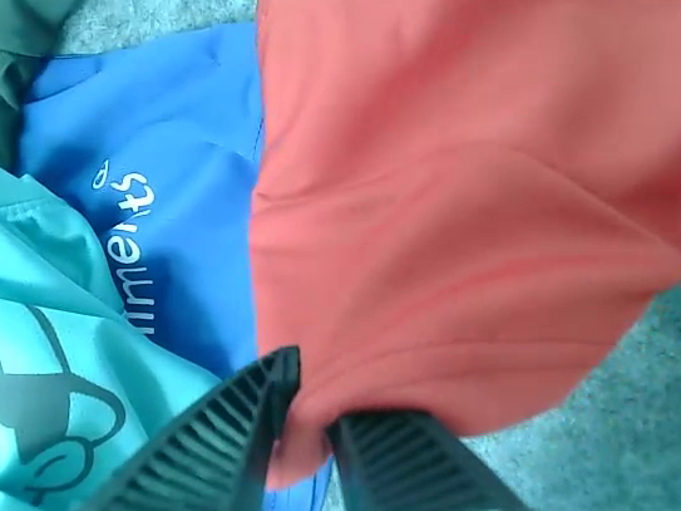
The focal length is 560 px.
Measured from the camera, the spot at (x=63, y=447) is 6.9 in away.
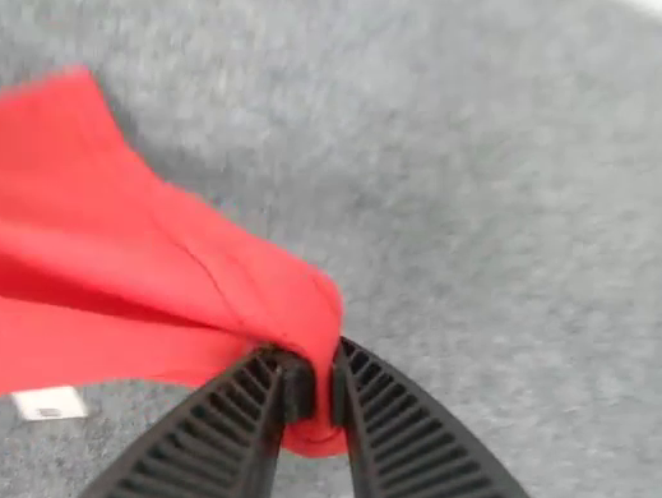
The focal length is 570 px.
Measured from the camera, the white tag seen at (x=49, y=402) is 11.5 in away.
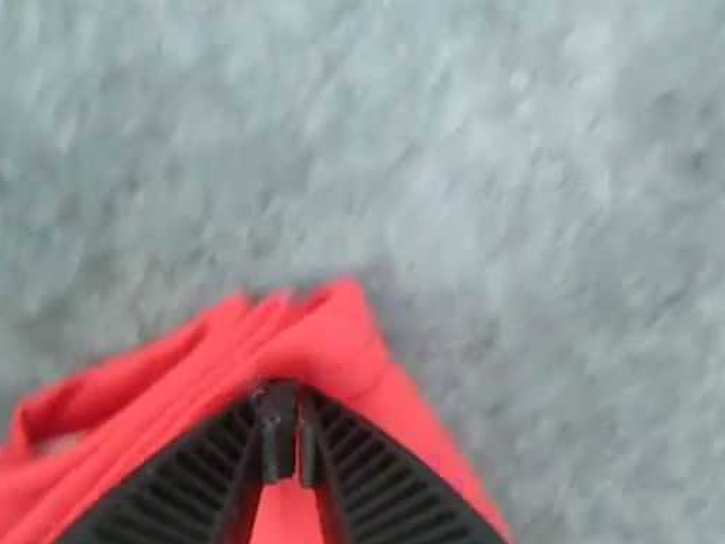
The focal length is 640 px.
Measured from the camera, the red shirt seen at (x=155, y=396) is 5.0 in away.
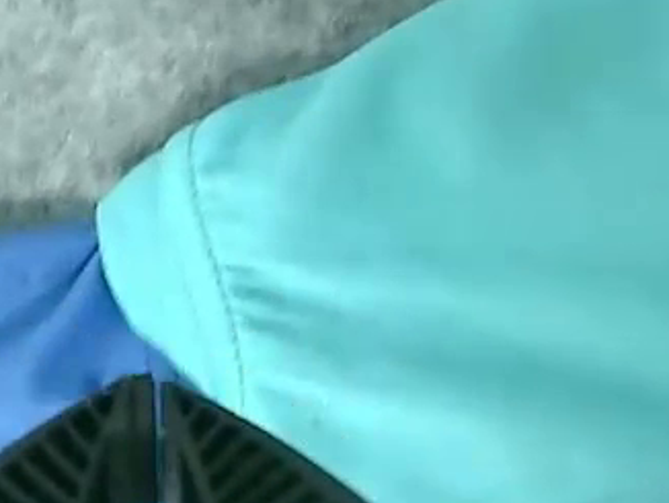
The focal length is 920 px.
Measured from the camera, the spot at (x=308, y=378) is 8.2 in away.
